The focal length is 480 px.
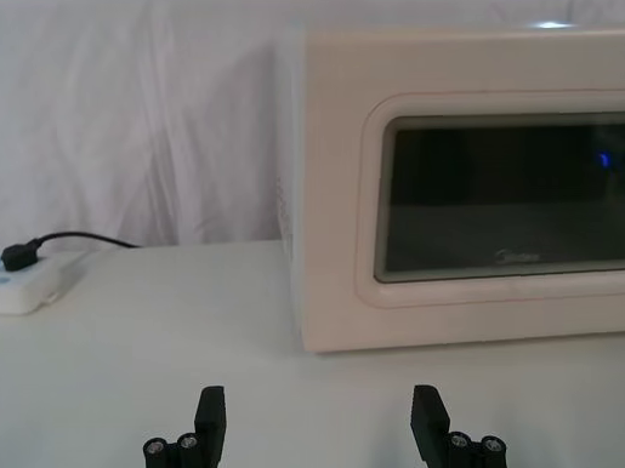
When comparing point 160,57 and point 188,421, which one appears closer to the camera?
point 188,421

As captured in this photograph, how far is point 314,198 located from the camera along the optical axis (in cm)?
32.4

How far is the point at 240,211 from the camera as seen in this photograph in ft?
2.175

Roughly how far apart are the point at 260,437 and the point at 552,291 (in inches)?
9.92

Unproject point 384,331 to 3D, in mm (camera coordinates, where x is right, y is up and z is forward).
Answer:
(56, -77, 380)

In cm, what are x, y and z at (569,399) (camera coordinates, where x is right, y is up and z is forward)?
(18.5, -12.0, 35.2)

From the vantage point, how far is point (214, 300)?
18.92 inches

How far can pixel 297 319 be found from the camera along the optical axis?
37.9 centimetres

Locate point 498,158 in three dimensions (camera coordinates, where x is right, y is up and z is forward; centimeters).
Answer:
(12.8, 5.3, 33.8)

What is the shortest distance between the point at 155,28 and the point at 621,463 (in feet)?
1.968

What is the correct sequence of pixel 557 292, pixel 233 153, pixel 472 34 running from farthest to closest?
1. pixel 233 153
2. pixel 557 292
3. pixel 472 34

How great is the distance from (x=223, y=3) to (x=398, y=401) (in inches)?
19.03

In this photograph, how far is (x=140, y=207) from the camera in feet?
2.092

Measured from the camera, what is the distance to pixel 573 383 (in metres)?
0.367

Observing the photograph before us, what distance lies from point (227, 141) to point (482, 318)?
0.389 m

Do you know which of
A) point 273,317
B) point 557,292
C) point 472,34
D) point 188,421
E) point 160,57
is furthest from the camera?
point 160,57

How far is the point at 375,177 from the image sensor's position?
32.6 centimetres

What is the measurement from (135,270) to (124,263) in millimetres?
26

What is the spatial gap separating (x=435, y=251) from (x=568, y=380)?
0.470ft

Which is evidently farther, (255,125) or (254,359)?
(255,125)

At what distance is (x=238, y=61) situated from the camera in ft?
1.938

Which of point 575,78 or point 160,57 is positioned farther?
point 160,57

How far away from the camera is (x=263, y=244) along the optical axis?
612 mm
